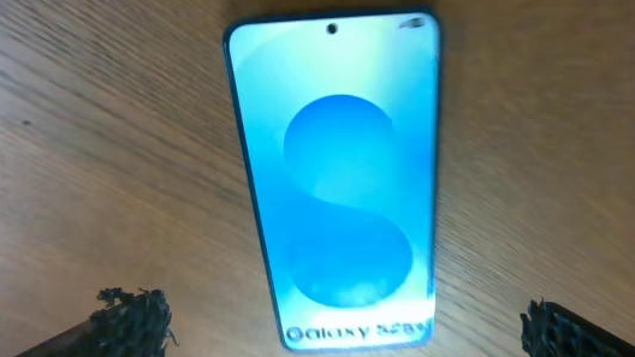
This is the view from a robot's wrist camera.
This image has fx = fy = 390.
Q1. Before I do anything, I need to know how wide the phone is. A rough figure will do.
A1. About 76 mm across.

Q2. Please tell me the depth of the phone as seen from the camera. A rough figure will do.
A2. It's about 141 mm away.

